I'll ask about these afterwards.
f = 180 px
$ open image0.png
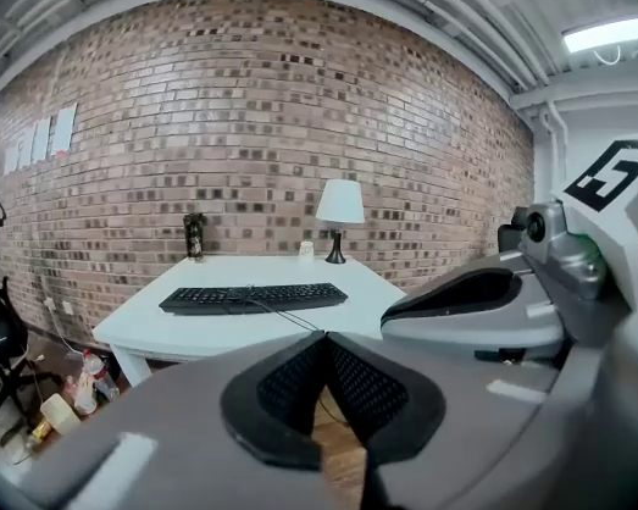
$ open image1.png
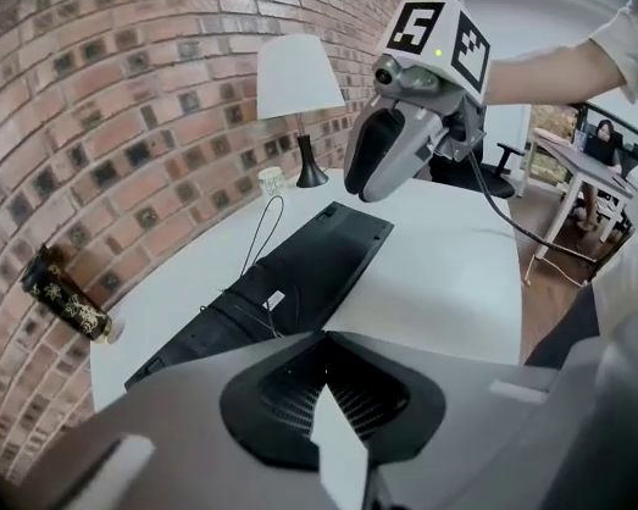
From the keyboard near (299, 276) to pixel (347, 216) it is 15 centimeters.
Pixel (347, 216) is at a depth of 32 centimeters.
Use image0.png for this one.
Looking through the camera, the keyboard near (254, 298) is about 44 centimeters away.
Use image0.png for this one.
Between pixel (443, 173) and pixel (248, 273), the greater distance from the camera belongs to pixel (443, 173).
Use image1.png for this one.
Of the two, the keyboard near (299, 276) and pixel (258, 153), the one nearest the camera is the keyboard near (299, 276).
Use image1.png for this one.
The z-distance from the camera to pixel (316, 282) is 23 centimeters.
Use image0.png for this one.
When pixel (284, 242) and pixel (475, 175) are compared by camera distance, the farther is pixel (475, 175).
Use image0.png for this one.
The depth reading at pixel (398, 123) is 88 centimeters.
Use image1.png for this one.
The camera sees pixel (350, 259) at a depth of 25 centimeters.
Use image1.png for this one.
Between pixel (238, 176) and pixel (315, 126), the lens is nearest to pixel (238, 176).
